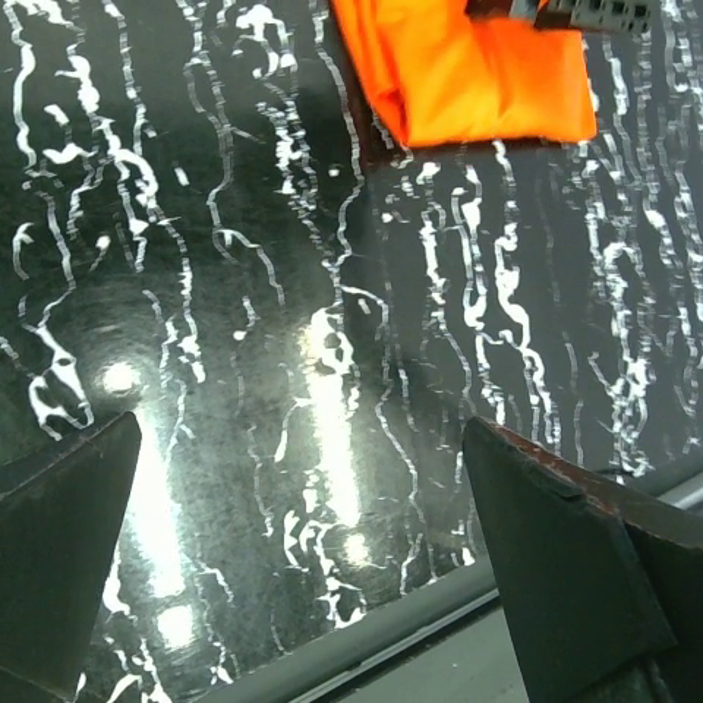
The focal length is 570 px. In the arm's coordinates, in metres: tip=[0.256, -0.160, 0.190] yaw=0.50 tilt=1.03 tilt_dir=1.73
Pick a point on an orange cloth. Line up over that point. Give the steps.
Orange cloth: at (444, 76)
Spot straight below the gripper: (138, 412)
Error right in the picture ≈ 0.185 m
Error up in the picture ≈ 0.224 m
Picture right, in the arm's axes = (cos(yaw), sin(yaw)) = (cos(0.50), sin(0.50)) = (0.878, 0.479)
Picture up, in the arm's axes = (-sin(yaw), cos(yaw)) = (-0.479, 0.878)
Move = error right × picture right + error up × picture up = 0.185 × (0.878, 0.479) + 0.224 × (-0.479, 0.878) = (0.055, 0.285) m
Target = tip + move = (0.256, -0.160) + (0.055, 0.285) = (0.311, 0.125) m
Length of the move = √(0.055² + 0.285²) = 0.290 m
Lined up already (within 0.02 m)? 0.290 ≥ 0.02, so no
